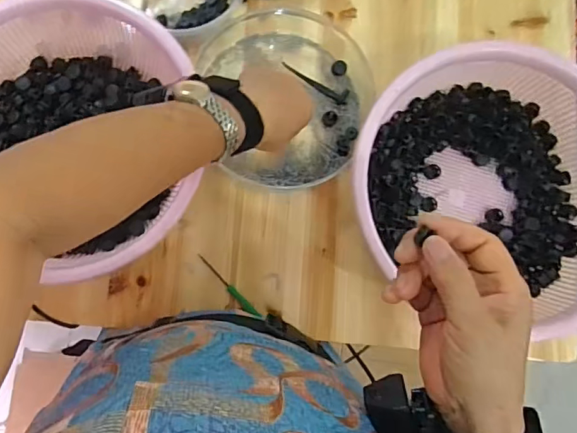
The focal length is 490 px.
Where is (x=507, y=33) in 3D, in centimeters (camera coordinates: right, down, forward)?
(26.6, -22.5, 62.2)

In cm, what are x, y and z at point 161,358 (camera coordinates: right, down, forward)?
(-8.6, 9.5, 32.5)

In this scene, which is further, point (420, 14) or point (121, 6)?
point (420, 14)

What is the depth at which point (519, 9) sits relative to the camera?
624 millimetres

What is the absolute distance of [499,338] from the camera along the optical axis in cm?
30.6

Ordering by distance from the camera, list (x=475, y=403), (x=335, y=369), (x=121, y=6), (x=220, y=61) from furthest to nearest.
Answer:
(x=220, y=61) → (x=121, y=6) → (x=335, y=369) → (x=475, y=403)

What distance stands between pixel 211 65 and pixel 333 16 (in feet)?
0.529

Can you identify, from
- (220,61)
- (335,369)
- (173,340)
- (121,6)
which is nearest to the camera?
(173,340)

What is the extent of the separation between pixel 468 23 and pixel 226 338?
484mm

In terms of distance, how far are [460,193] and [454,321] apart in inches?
12.03

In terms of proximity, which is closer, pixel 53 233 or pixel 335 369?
pixel 53 233

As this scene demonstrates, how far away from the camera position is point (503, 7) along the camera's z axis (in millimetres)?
622

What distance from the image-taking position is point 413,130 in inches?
21.80

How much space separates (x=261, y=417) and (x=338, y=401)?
11.4cm

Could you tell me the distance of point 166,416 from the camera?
0.652 feet

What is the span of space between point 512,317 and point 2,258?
289 millimetres

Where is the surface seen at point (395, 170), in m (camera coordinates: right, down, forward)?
(0.117, -0.053, 0.558)

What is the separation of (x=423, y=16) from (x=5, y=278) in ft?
1.826

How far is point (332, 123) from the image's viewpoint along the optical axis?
0.568 m

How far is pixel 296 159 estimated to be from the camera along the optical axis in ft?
1.844

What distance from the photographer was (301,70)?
22.67 inches

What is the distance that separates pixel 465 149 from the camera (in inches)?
23.09

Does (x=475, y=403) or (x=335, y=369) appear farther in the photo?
(x=335, y=369)
